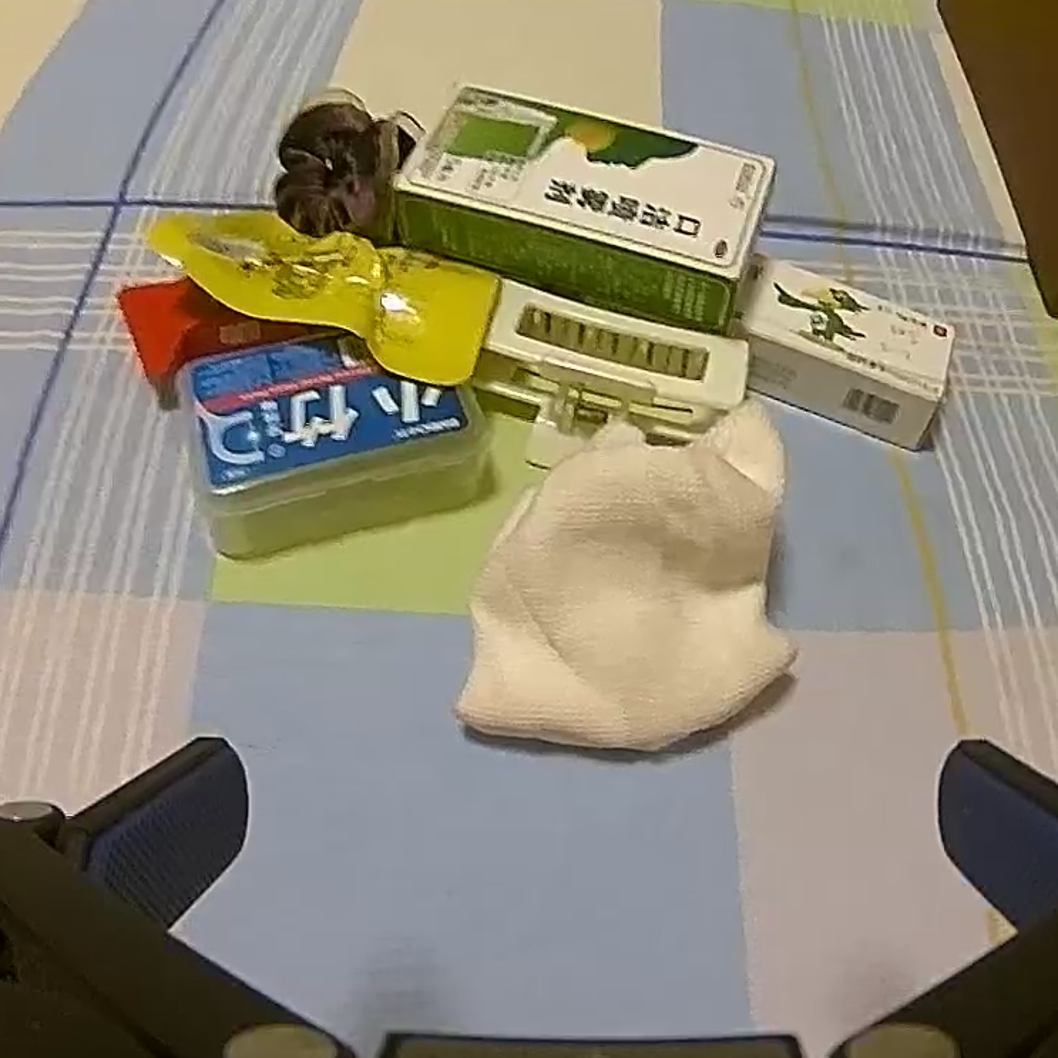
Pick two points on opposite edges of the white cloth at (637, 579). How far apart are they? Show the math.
Physical size ≈ 7.6 cm
Opposite edges: (474, 589), (767, 572)
Size in pixels = √((767 − 474)² + (589 − 572)²) = 293 px
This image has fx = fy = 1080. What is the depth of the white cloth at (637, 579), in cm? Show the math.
Depth = focal length × physical size ÷ size in pixels = 1080 × 7.6 ÷ 293 = 28.0 cm
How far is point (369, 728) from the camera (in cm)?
27.5
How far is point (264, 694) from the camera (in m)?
0.277
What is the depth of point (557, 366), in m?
0.316
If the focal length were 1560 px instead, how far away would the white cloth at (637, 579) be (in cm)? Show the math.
Depth = focal length × physical size ÷ size in pixels = 1560 × 7.6 ÷ 293 = 40.5 cm
